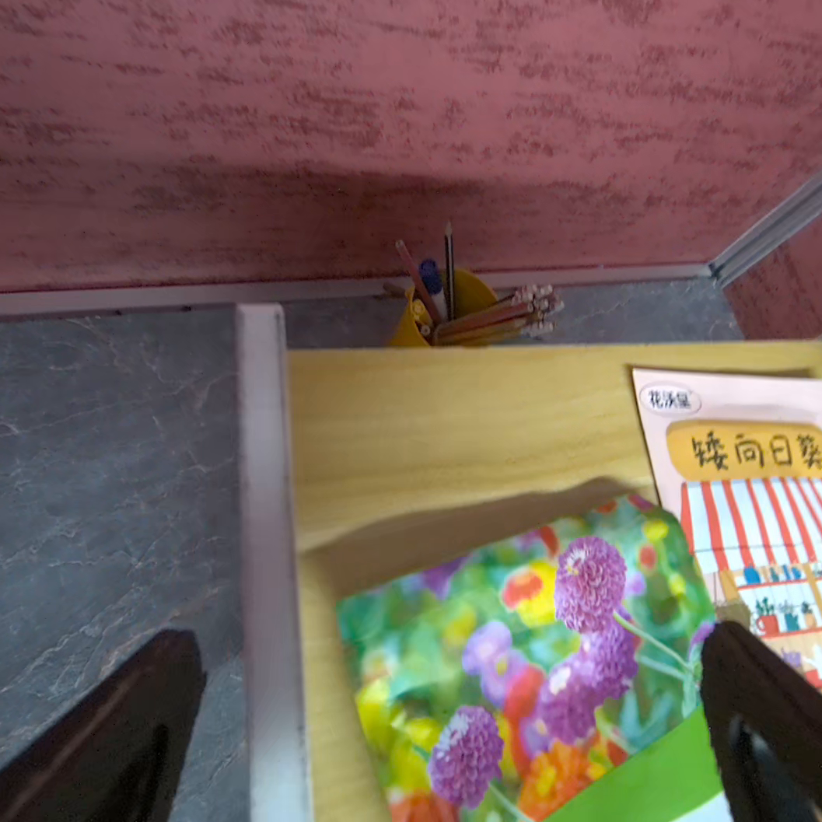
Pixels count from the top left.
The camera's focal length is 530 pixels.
In the tool frame, the up-or-down offset from the tool line to the green zinnia seed bag seen at (x=524, y=666) is 5.0 centimetres down.
With respect to the gripper tips, the lateral displacement of the green zinnia seed bag seen at (x=524, y=666) is 2.1 centimetres to the right.
To reach the pink seed bag seen at (x=781, y=529), the hand has to go right.
The along-axis distance from the fingertips to the pink seed bag seen at (x=781, y=529) works out to 8.7 centimetres.
